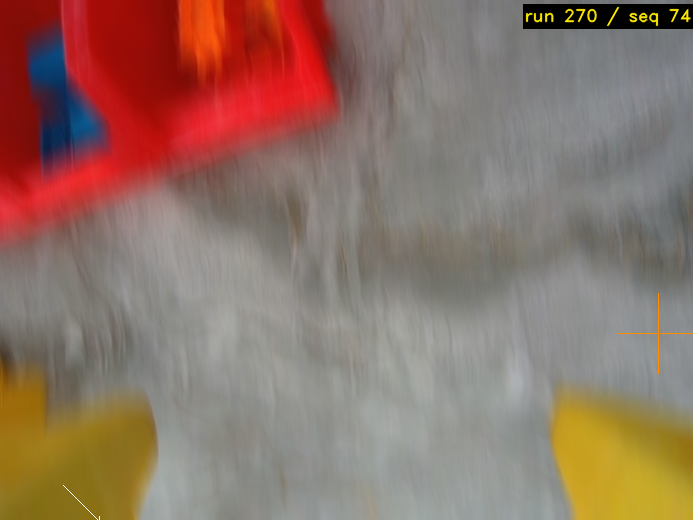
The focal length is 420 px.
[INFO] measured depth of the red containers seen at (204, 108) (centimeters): 23.0
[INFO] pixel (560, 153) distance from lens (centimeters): 20.5
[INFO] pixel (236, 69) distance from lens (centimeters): 24.6
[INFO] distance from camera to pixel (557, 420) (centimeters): 9.2
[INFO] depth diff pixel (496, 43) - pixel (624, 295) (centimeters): 3.3
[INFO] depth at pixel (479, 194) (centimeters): 21.7
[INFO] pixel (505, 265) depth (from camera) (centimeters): 20.8
